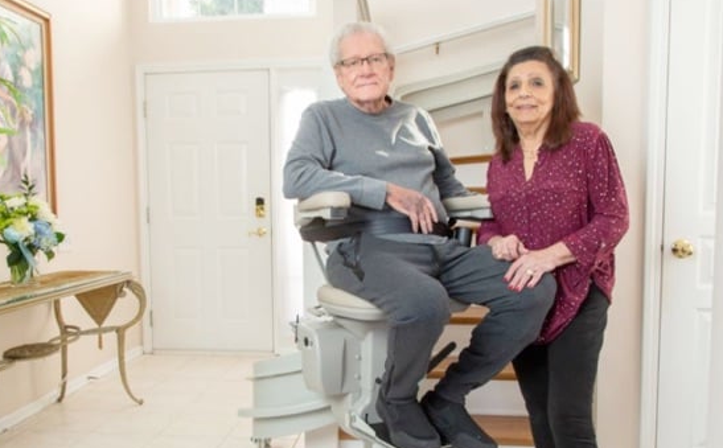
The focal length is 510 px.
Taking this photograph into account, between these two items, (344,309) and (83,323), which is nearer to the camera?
(344,309)

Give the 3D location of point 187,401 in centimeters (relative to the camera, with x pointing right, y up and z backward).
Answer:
(-102, -104, -301)

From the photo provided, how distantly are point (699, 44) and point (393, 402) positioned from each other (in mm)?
1567

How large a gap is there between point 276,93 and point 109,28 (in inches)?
48.0

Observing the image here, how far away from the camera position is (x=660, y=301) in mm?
1785

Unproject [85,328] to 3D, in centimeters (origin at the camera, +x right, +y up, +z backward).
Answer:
(-179, -68, -333)

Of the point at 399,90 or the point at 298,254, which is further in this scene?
the point at 298,254

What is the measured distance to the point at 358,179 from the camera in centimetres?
135

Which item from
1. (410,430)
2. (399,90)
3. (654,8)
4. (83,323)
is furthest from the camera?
(83,323)

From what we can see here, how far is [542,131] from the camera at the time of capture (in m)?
1.38

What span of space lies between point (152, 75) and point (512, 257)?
3440 mm

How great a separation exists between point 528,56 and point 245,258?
2.91m

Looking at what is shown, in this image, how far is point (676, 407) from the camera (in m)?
1.79

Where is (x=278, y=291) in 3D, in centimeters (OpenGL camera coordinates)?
(-62, -51, -384)

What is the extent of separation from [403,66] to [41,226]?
211cm

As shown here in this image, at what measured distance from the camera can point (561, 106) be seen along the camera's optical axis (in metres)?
1.35

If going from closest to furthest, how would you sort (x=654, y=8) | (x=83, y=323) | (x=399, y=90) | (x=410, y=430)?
(x=410, y=430), (x=654, y=8), (x=399, y=90), (x=83, y=323)

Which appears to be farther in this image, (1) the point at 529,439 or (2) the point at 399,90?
(2) the point at 399,90

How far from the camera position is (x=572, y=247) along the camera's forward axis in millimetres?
1263

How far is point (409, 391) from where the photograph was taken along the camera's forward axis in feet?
3.98

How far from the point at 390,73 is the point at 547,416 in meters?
1.07

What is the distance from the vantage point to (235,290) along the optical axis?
388 centimetres

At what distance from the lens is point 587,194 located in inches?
51.9
